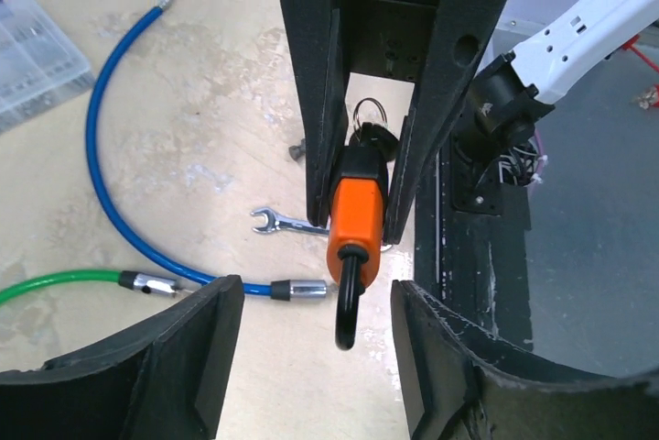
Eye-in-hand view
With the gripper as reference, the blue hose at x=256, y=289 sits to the left.
